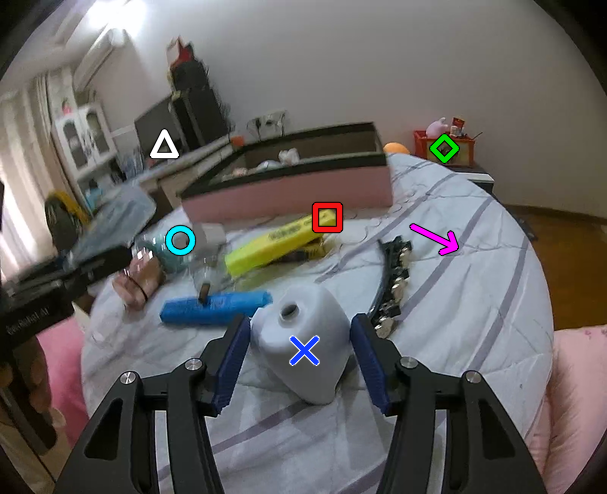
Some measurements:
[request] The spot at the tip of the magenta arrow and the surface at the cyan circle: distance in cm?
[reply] 25.5 centimetres
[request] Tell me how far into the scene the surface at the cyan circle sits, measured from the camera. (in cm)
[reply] 21.6 centimetres
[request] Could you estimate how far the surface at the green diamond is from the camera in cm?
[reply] 92.6 centimetres
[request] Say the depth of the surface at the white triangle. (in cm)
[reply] 133.6 centimetres
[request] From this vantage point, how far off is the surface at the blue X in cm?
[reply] 8.9 centimetres
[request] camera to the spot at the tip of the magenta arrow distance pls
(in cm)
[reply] 15.9 centimetres
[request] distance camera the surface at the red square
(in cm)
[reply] 19.9 centimetres
